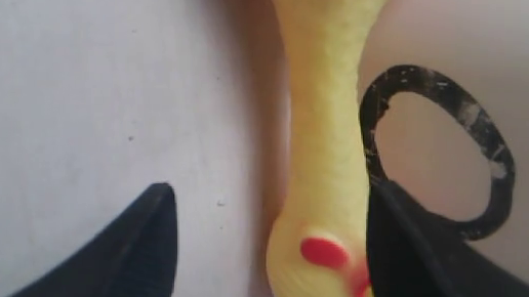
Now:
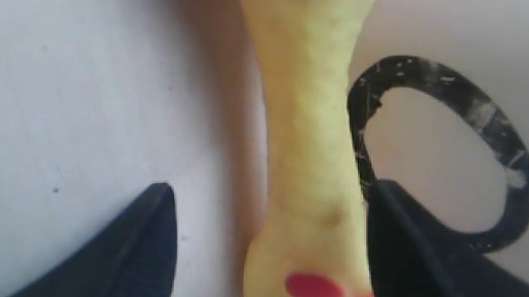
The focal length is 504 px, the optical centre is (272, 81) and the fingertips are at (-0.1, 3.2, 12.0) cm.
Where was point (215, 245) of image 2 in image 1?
[245, 214]
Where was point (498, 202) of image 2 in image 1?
[484, 191]
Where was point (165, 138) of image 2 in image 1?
[210, 116]
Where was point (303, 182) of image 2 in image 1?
[318, 158]
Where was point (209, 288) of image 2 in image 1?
[238, 254]
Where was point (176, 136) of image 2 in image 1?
[219, 116]
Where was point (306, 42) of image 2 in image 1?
[323, 41]
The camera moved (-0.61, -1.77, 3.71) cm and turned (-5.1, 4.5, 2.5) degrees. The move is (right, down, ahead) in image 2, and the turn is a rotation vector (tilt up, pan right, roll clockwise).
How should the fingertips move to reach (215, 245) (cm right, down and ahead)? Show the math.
Same point in image 1: (245, 214)
Lens distortion: small
Corrected for the turn = (245, 214) rotated by (5.1, -4.5, -2.5) degrees = (211, 170)
Shift in y = 170 - 245 = -75 px
Pixels from centre = 170 - 81 = 89 px
Depth = (focal length × move down - pixels from centre × move ahead) / shift = (504 × (-1.77) - 89 × 3.71) / (-75) = (-892.08 - 330.19) / (-75) = -1222.27 / (-75) = 16.3 cm
Right of the camera = (x - centre x) × depth / focal length = (215 - 272) × 16.3 / 504 = -1.8 cm
Down from the camera = (y - centre y) × depth / focal length = (245 - 81) × 16.3 / 504 = 5.3 cm
Offset = (right, down, depth) - fingertips = (-1.8, 5.3, 16.3) - (-0.1, 3.2, 12.0) = (-1.7, 2.1, 4.3) cm
Between the fingers? no
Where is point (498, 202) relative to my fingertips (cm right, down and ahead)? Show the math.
Same point in image 1: (484, 191)
Lens distortion: small
Corrected for the turn = (484, 191) rotated by (5.1, -4.5, -2.5) degrees = (440, 134)
Shift in y = 134 - 202 = -68 px
Pixels from centre = 134 - 81 = 53 px
Depth = (focal length × move down - pixels from centre × move ahead) / shift = (504 × (-1.77) - 53 × 3.71) / (-68) = (-892.08 - 196.63) / (-68) = -1088.71 / (-68) = 16.0 cm
Right of the camera = (x - centre x) × depth / focal length = (498 - 272) × 16.0 / 504 = 7.2 cm
Down from the camera = (y - centre y) × depth / focal length = (202 - 81) × 16.0 / 504 = 3.8 cm
Offset = (right, down, depth) - fingertips = (7.2, 3.8, 16.0) - (-0.1, 3.2, 12.0) = (7.3, 0.6, 4.0) cm
Between the fingers? no
